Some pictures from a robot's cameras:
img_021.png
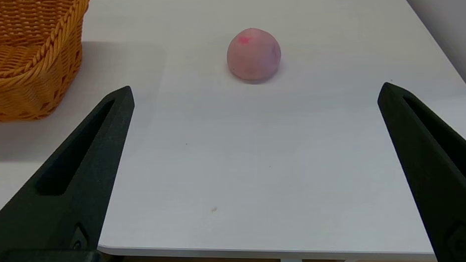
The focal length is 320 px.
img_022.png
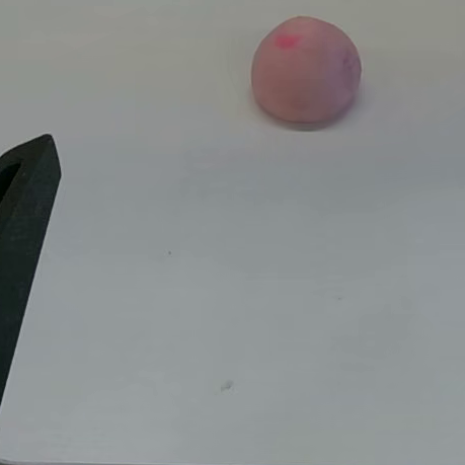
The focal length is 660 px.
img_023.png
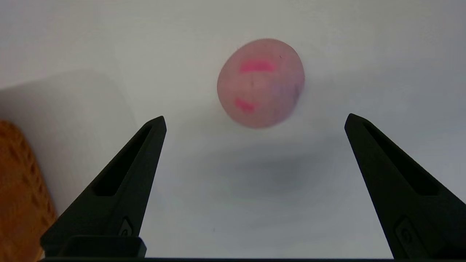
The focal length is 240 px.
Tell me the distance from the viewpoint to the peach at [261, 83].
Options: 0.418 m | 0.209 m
0.209 m
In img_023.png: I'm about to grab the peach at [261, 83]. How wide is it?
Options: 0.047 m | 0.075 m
0.075 m
